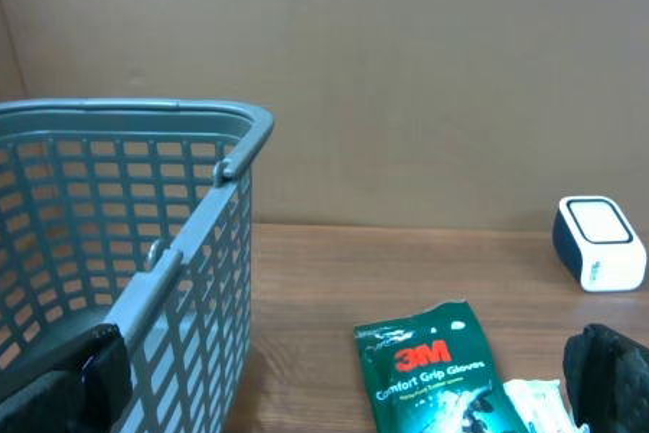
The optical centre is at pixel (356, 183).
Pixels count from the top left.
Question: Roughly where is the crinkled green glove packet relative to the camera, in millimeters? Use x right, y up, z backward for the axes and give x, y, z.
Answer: (78, -202, -440)

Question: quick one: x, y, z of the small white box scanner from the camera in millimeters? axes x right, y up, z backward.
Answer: (325, -76, -631)

